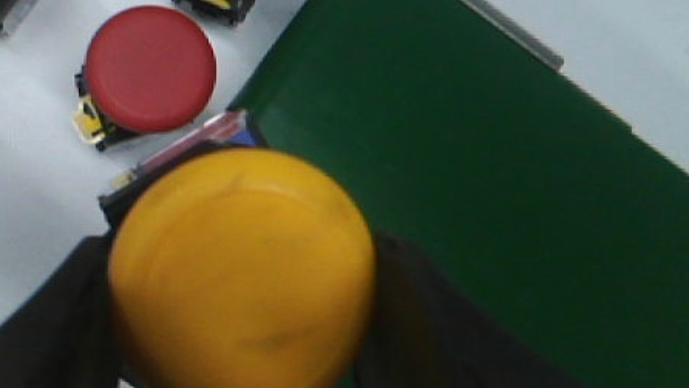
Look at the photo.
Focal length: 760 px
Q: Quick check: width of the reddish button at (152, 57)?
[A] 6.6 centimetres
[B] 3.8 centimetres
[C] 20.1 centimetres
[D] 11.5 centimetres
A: B
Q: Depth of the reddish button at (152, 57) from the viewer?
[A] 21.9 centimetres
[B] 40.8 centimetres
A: A
